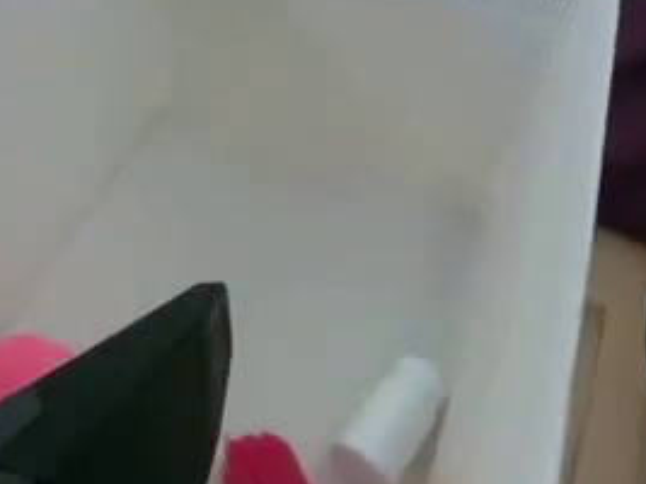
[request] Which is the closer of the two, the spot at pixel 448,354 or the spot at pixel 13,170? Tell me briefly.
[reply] It's the spot at pixel 13,170.
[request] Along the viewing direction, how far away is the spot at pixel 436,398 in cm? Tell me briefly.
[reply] 47.2 centimeters, roughly.
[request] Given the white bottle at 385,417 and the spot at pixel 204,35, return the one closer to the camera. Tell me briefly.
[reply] The white bottle at 385,417, I think.
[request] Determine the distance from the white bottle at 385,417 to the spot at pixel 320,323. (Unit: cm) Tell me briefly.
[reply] Straight line: 8.2 centimeters.
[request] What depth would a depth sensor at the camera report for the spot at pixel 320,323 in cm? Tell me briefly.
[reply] Its depth is about 51.5 centimeters.
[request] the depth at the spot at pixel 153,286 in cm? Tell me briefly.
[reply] 51.9 centimeters or so.
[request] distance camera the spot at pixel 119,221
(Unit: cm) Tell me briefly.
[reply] Close to 54.9 centimeters.
